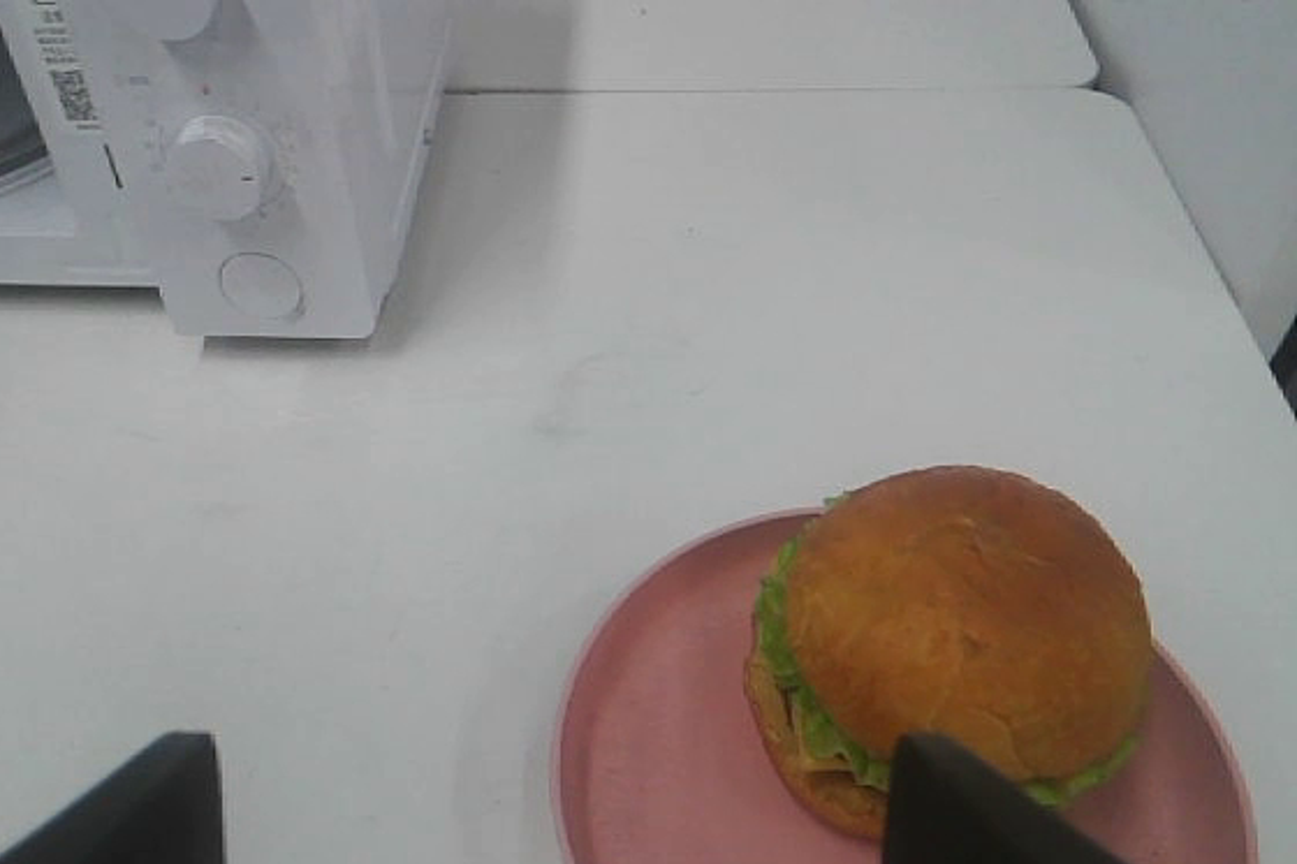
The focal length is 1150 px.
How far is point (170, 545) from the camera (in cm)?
46.9
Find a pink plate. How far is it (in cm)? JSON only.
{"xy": [672, 811], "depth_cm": 37.2}
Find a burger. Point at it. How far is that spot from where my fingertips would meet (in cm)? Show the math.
Where the fingertips would meet: at (558, 811), depth: about 12.0 cm
Burger: at (962, 638), depth: about 30.5 cm
Ahead = object depth - fingertip depth = 30.5 - 12.0 = 18.5 cm
Right of the fingertips: about 10.6 cm
Down from the fingertips: about 0.2 cm
Straight-line distance = sqrt(ahead^2 + right^2 + down^2) = sqrt(18.5^2 + 10.6^2 + 0.2^2) = 21.3 cm
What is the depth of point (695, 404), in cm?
51.3
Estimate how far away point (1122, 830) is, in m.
0.36
